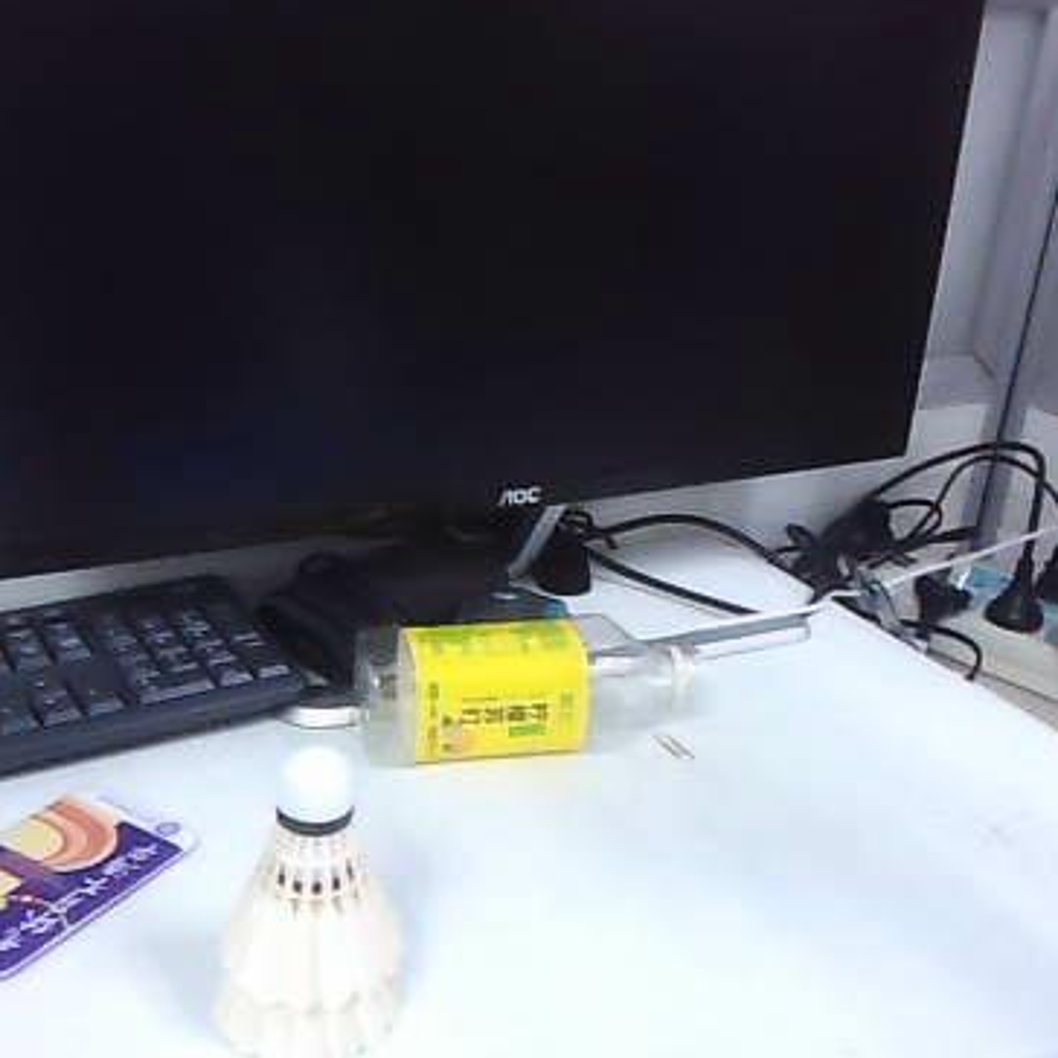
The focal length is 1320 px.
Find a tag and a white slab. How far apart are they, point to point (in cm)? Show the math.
Tag: at (504, 690), depth ≈ 61.2 cm
White slab: at (794, 946), depth ≈ 52.6 cm
Offset across the image ≈ 14.9 cm
Depth offset = 61.2 - 52.6 = 8.6 cm
Total distance = √(offset across the image² + depth offset²) = √(14.9² + 8.6²) = 17.2 cm
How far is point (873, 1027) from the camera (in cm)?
48.9
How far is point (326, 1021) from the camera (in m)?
0.452
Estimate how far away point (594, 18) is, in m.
0.615
